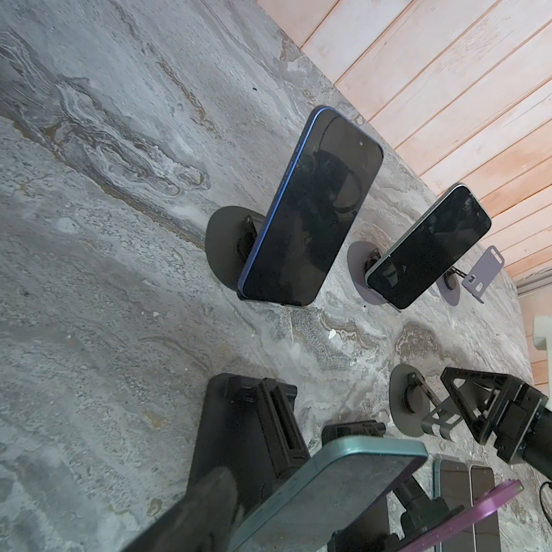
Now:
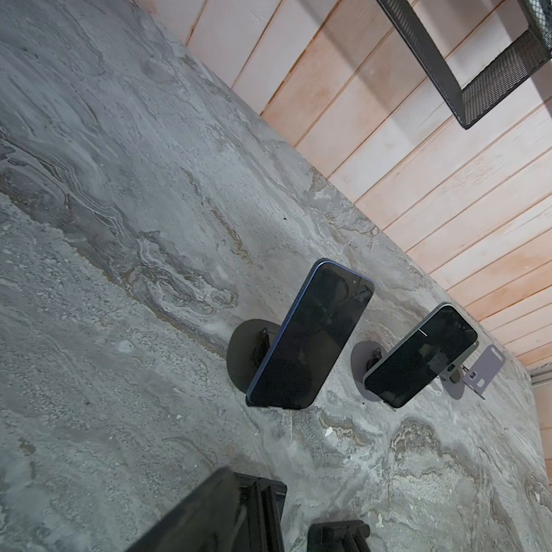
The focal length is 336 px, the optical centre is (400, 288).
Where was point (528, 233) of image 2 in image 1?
[529, 124]
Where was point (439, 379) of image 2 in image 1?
[438, 283]
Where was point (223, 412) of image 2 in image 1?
[211, 310]
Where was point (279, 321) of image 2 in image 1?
[264, 209]
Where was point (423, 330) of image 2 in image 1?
[433, 216]
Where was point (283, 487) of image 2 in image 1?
[293, 388]
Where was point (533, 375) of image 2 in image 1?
[519, 286]
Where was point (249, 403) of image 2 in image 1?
[242, 297]
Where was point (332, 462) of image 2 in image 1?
[338, 365]
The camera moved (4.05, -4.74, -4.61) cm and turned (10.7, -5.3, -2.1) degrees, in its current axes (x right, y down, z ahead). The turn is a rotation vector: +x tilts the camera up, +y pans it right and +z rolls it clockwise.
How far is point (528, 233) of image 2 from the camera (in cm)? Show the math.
In image 1: (529, 124)
Lens distortion: small, but non-square pixels can throw off triangulation
Depth ≈ 63.8 cm
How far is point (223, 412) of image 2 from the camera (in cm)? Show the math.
In image 1: (211, 310)
Lens distortion: small, but non-square pixels can throw off triangulation
Depth ≈ 31.2 cm
